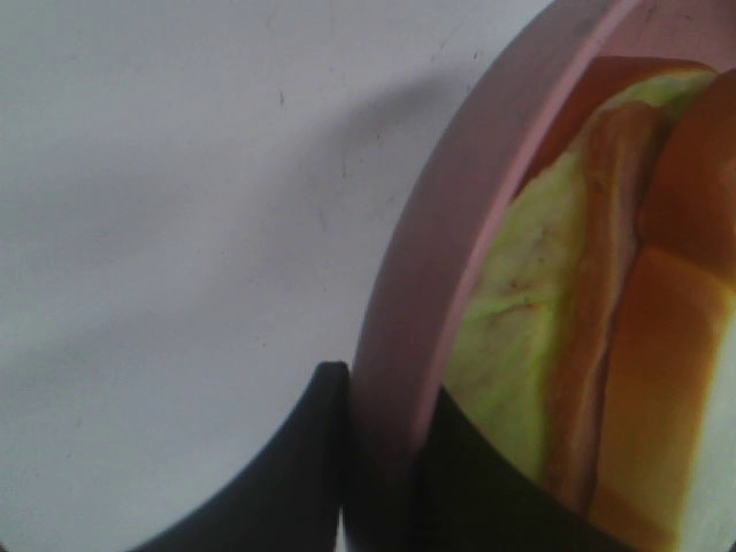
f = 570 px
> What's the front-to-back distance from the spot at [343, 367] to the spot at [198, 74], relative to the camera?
Approximately 10.3 centimeters.
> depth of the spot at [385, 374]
The depth is 8.9 centimeters.
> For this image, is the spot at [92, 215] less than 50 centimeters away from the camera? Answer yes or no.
Yes
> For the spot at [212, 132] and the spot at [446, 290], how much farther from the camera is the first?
Close to 14.1 centimeters.
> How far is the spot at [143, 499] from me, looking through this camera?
Roughly 24.6 centimeters.
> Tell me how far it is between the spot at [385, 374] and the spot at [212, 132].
Straight line: 16.3 centimeters.
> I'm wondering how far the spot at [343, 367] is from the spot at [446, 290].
About 3.8 centimeters, straight-line.
